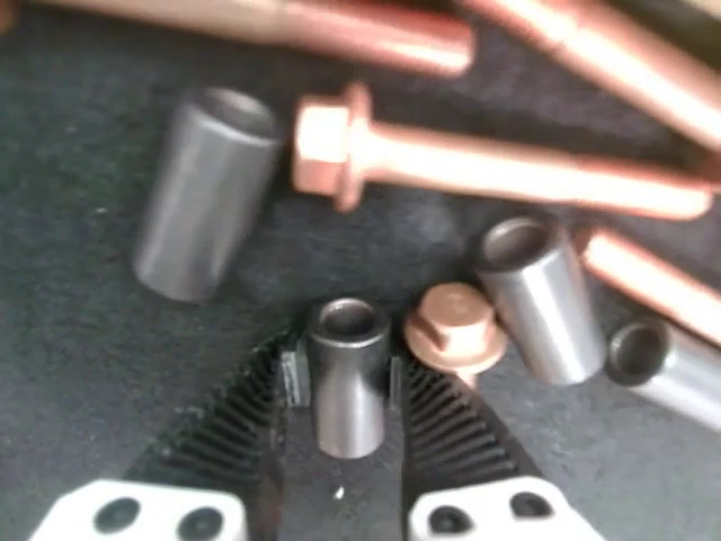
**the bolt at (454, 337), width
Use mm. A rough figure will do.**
20 millimetres.

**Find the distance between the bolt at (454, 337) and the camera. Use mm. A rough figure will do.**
106 millimetres.

